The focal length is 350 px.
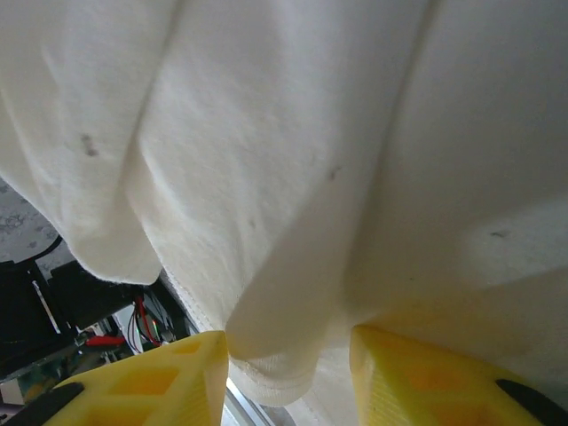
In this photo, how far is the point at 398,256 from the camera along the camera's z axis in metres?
0.08

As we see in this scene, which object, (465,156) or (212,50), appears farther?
(212,50)

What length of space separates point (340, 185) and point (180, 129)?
53 millimetres

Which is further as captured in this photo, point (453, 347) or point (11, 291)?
point (11, 291)

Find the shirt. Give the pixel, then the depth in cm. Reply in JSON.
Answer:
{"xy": [284, 356], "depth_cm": 9.7}

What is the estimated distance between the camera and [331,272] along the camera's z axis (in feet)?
0.29

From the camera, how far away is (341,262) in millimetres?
86

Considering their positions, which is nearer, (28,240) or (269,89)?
(269,89)

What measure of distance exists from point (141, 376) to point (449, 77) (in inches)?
3.21

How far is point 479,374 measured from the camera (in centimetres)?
6.5

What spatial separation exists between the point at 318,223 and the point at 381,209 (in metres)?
0.01

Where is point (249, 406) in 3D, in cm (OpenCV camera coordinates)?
(-2.3, 12.4, 22.0)

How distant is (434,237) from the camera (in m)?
0.07

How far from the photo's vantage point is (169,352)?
77mm

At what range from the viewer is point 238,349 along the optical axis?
0.338 feet

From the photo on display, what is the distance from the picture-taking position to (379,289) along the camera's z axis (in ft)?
0.29

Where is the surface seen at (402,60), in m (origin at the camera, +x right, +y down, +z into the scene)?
(0.020, -0.026, 0.058)

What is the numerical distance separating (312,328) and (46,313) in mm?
277
